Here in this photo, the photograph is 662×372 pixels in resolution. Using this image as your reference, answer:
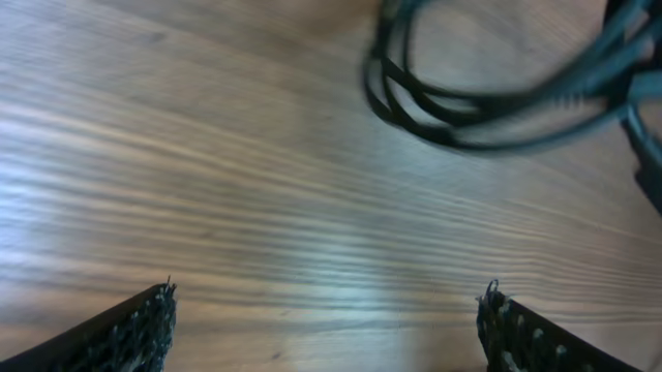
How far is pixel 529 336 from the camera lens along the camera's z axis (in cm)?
7.4

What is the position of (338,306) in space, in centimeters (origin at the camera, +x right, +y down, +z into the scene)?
(0.6, 9.7, 27.2)

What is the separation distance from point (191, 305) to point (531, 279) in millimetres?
341

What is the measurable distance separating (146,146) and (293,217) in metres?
0.095

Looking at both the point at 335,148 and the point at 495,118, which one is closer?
the point at 335,148

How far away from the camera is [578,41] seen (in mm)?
245

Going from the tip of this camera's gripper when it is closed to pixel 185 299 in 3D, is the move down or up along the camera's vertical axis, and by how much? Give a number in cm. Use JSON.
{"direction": "down", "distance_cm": 3.9}

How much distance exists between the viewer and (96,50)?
147 millimetres

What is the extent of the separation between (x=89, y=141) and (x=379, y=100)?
15.7 centimetres

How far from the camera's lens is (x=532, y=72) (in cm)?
24.1

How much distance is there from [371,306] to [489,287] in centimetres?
13.8

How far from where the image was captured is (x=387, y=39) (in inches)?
7.60

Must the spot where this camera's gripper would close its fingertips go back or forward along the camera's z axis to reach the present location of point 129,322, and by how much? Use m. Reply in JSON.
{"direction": "back", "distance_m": 0.020}

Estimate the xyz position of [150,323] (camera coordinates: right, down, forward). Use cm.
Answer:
(-4.6, 3.4, 8.4)

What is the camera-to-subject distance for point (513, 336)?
0.264ft

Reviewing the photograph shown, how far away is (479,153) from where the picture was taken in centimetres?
25.6

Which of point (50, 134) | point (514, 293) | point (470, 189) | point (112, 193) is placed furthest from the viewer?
point (514, 293)

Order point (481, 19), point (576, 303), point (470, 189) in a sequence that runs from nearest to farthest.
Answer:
point (481, 19) → point (470, 189) → point (576, 303)

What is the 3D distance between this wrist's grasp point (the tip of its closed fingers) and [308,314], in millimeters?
182

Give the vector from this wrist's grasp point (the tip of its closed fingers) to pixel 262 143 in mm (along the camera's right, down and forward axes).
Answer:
(-39, -59, 97)

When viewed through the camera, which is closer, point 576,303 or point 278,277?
point 278,277

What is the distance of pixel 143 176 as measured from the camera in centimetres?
17.7

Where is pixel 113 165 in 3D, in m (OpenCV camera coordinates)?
(-0.111, -0.011, 0.169)

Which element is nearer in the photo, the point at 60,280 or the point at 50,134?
the point at 50,134

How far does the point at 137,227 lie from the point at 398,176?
6.58 inches

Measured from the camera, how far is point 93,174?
0.168 metres
